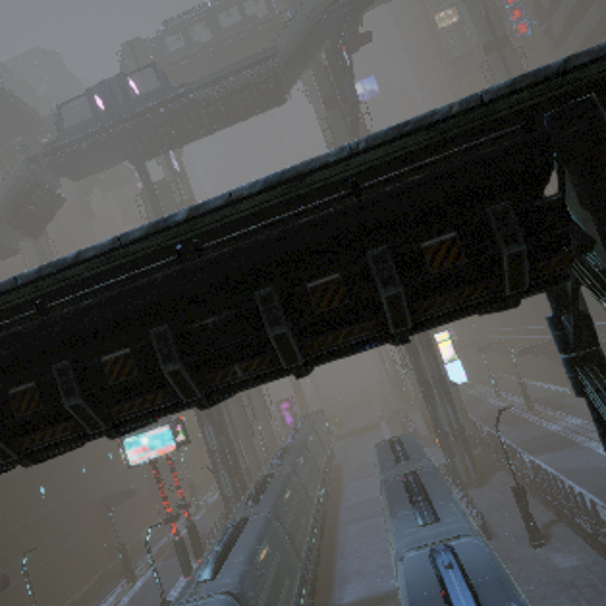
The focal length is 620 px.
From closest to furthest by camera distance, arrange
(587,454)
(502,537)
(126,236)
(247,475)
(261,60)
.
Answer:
(126,236)
(502,537)
(587,454)
(261,60)
(247,475)

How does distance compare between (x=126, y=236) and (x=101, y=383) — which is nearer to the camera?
(x=126, y=236)

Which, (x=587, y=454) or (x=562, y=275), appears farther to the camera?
(x=587, y=454)

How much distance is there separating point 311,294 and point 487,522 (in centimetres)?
2698

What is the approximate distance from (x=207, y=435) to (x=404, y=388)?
4611 cm

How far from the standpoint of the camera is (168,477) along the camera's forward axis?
207 ft

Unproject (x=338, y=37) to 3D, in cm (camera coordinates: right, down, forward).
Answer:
(200, -1725, 4211)

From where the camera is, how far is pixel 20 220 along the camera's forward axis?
44.2 meters

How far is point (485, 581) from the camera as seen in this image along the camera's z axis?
14.1m

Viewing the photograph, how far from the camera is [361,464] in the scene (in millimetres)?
58612

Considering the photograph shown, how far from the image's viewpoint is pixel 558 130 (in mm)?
7517

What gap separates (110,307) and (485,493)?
106 ft

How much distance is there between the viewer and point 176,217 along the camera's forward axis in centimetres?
625

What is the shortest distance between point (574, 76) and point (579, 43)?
6282cm

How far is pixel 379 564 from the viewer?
31.9 metres

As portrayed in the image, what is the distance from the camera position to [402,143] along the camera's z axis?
6833 mm

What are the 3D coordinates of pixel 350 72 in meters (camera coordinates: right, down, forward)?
(2.75, -14.92, 41.96)

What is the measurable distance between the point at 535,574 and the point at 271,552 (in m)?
9.73

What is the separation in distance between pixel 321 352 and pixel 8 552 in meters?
34.2

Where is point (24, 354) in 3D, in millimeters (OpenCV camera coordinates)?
(-3485, 646, 7256)

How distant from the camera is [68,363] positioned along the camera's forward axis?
285 inches

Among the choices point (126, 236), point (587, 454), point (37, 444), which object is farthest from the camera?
point (587, 454)

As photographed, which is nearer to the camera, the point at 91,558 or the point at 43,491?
the point at 43,491
